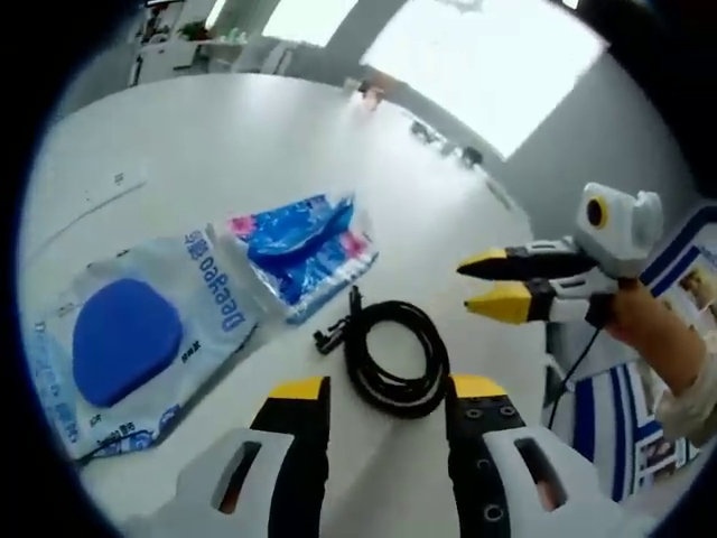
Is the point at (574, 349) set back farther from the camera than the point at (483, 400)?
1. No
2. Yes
2
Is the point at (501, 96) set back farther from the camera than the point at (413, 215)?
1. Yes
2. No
1
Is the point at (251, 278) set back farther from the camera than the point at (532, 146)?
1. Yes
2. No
2
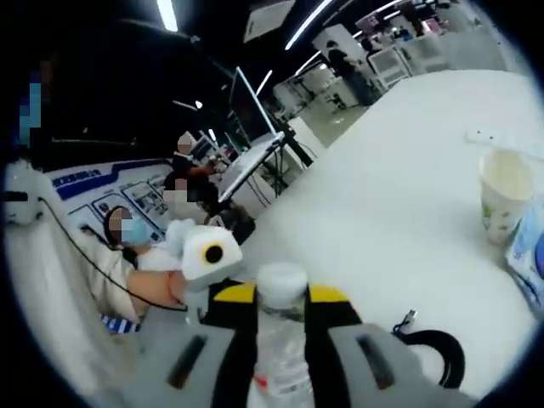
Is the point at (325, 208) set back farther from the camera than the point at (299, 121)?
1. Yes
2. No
2
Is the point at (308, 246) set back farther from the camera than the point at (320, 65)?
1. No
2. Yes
1
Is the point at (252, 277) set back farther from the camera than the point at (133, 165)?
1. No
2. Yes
1
